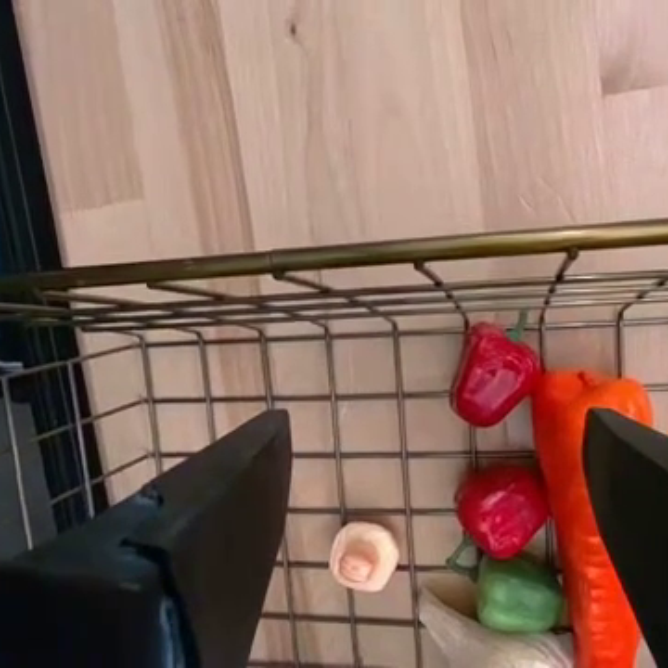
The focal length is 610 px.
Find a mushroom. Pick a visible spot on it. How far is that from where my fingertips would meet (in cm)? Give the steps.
Where the fingertips would meet: at (440, 439), depth ≈ 10.9 cm
Mushroom: at (360, 553), depth ≈ 25.4 cm
Ahead = object depth - fingertip depth = 25.4 - 10.9 = 14.5 cm
Right of the fingertips ≈ -1.9 cm
Down from the fingertips ≈ 7.3 cm
Distance = sqrt(ahead^2 + right^2 + down^2) = sqrt(14.5^2 + (-1.9)^2 + 7.3^2) = 16.3 cm
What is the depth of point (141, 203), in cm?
26.6
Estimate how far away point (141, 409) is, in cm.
28.4
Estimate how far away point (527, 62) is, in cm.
22.5
